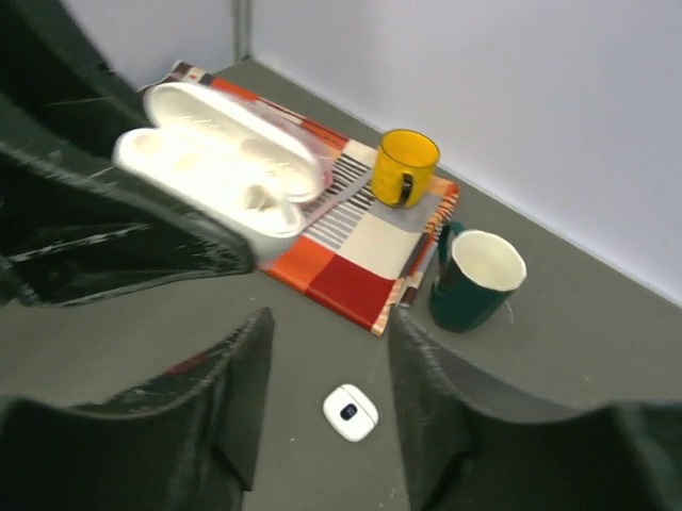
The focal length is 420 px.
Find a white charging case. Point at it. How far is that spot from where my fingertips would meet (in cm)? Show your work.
Where the fingertips would meet: at (330, 315), depth ≈ 14.9 cm
White charging case: at (209, 117), depth ≈ 14.3 cm
Ahead = object depth - fingertip depth = 14.3 - 14.9 = -0.6 cm
Right of the fingertips ≈ -4.2 cm
Down from the fingertips ≈ -6.9 cm
Total distance = √(ahead² + right² + down²) = √((-0.6)² + (-4.2)² + (-6.9)²) = 8.1 cm
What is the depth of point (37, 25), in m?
0.14
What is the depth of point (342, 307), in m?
0.50
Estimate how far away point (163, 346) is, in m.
0.44
